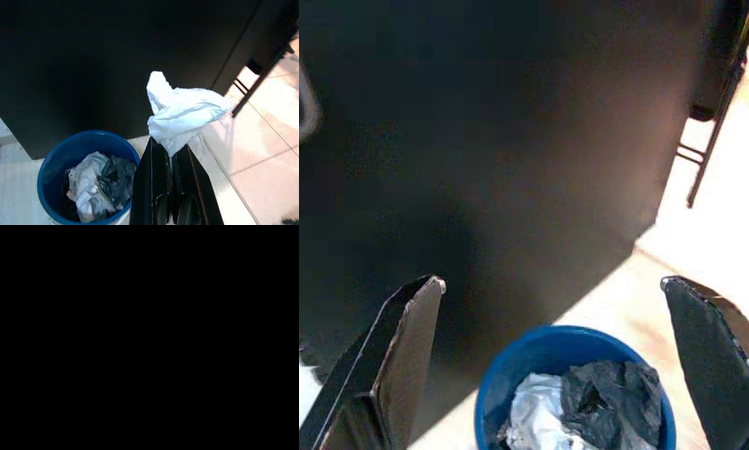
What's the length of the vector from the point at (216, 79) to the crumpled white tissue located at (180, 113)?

83.5cm

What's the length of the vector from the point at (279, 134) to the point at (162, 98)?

133.2cm

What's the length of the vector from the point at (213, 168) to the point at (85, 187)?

58.5cm

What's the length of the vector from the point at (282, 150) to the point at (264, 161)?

17.2cm

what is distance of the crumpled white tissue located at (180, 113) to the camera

7.6cm

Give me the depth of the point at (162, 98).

8.6cm

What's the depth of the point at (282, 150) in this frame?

106.9cm

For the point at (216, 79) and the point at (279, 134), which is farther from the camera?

the point at (279, 134)

